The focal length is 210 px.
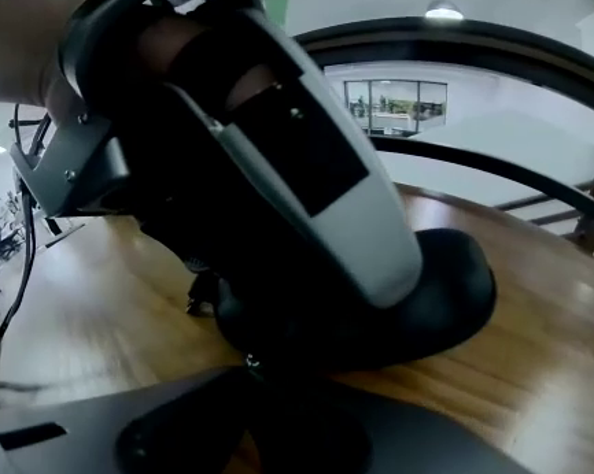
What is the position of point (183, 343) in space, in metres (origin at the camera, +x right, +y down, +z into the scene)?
(-0.077, 0.074, 0.117)

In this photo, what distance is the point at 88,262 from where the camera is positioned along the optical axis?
0.735 ft

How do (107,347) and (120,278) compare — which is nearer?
(107,347)

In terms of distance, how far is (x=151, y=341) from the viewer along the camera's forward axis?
0.115 m

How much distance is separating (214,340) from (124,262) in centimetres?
19.8

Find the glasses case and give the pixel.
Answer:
[447, 291]

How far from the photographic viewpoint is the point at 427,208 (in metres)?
0.277

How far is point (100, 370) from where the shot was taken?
89 millimetres

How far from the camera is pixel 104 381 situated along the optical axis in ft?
0.271

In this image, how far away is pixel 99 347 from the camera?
0.344ft

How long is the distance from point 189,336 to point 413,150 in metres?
0.474

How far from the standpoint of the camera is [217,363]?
0.344 feet

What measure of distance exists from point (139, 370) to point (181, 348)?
0.115ft

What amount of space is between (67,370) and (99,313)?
0.067 metres

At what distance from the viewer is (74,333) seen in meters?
0.112

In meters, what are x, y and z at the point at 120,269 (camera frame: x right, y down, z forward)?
(-0.221, 0.035, 0.199)
